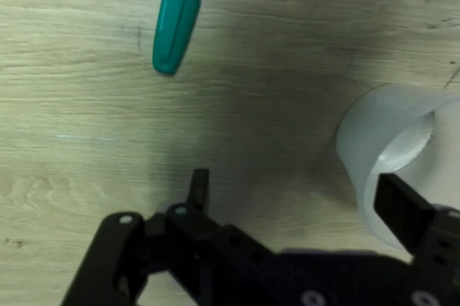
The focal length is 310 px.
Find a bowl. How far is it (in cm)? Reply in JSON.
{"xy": [368, 136], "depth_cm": 19.8}
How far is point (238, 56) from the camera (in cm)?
21.9
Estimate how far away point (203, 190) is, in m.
0.134
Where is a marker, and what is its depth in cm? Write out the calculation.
Position in the image: (174, 36)
Opposite edges: (155, 32), (190, 39)
Size in pixels = √((190 − 155)² + (39 − 32)²) = 36 px
Physical size ≈ 2.2 cm
Depth = focal length × physical size ÷ size in pixels = 310 × 2.2 ÷ 36 = 18.9 cm
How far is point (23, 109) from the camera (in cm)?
22.3
